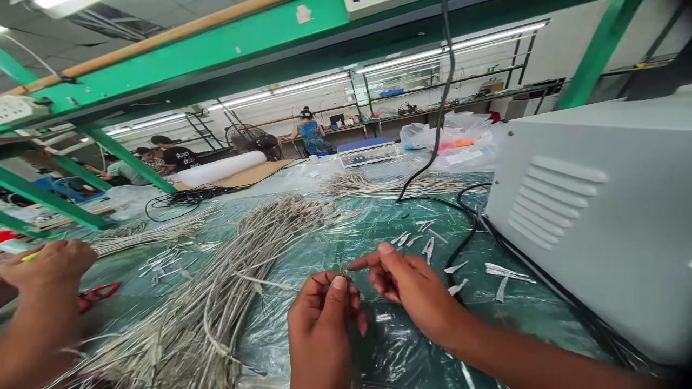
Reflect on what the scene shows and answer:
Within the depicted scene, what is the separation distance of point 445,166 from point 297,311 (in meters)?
0.673

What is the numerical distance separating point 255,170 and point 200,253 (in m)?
0.867

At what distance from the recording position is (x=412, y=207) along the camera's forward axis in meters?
0.449

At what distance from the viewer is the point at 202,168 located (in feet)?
3.638

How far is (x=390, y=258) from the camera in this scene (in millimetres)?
176

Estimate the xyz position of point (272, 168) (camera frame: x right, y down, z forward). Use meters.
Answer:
(-0.519, -0.246, 1.153)

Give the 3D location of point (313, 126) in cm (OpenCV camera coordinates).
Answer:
(-48.8, -127.3, 236.9)

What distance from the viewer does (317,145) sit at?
254.5 cm

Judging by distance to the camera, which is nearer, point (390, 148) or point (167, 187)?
point (390, 148)

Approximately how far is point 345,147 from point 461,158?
54.7 centimetres

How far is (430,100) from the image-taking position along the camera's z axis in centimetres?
276.2

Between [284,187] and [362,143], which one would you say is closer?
[284,187]

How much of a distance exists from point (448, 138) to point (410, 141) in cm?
16.8

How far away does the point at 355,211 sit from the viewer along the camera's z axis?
1.614 ft

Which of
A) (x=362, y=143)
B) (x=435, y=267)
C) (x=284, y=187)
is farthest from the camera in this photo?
(x=362, y=143)

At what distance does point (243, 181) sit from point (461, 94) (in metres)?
3.699

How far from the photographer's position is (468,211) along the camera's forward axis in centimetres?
40.0

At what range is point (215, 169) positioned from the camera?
112.7 cm

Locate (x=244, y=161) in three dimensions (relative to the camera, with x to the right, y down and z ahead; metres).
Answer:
(-0.742, -0.329, 1.210)

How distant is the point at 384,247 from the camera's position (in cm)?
18.3

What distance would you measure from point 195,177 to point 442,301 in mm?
1422

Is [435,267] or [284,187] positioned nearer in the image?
[435,267]

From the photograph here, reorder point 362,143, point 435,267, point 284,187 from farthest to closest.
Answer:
point 362,143 → point 284,187 → point 435,267
